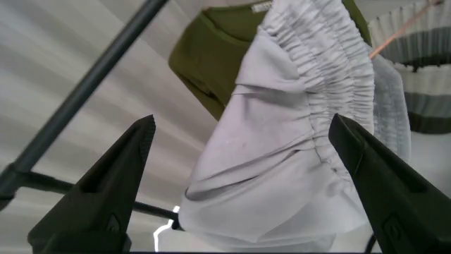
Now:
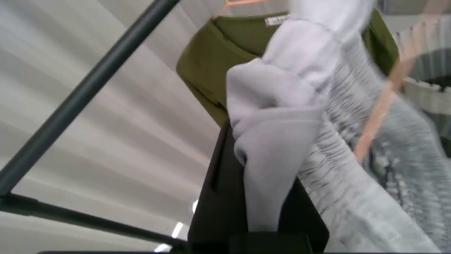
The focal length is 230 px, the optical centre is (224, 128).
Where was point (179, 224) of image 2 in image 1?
[176, 207]
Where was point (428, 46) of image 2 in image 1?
[405, 29]
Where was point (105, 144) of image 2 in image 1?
[102, 133]
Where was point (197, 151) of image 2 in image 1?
[192, 137]
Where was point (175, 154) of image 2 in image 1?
[170, 141]
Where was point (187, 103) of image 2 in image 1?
[180, 90]
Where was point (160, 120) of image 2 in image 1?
[154, 108]
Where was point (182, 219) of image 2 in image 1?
[177, 203]
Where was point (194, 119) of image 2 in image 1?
[187, 106]
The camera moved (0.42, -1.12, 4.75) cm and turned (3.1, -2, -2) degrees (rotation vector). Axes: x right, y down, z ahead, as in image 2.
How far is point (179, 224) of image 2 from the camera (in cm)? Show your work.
In image 1: (176, 207)
Lens distortion: small
Corrected for the turn = (176, 207) rotated by (-3.1, 2, 2) degrees = (180, 219)
Disparity in y = 219 - 224 = -5 px, too small to triangulate
Estimated depth: about 136.0 cm
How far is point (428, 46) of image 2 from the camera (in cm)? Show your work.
In image 1: (405, 29)
Lens distortion: small
Corrected for the turn = (405, 29) rotated by (-3.1, 2, 2) degrees = (418, 47)
Disparity in x = 418 - 428 = -10 px
Pixels from centre = 418 - 224 = 194 px
Depth = (focal length * move right - pixels from centre * move ahead) / disparity = (230 * 0.42 - 194 * 4.75) / (-10) = (96.6 - 921.5) / (-10) = -824.9 / (-10) = 82.5 cm
